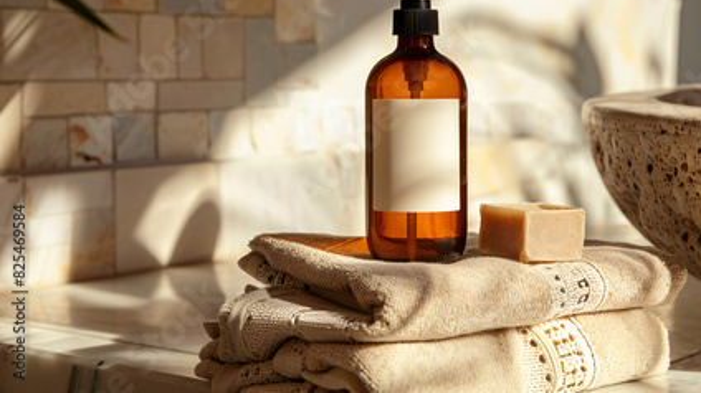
> What is the distance between the camera and the amber glass pump bottle at pixel <415, 139>?
1.071 m
> How far back from the lens is the blank white label at pixel <417, 156>?
1.070 m
> How much distance separates the camera from the pump nozzle at pixel <414, 0>?
1.090 m
> I want to know how far the beige folded towel at pixel <425, 294> is from the camera.
0.968 m
> The spot at <129, 121> is further than the spot at <407, 47> by how much?
0.447 m
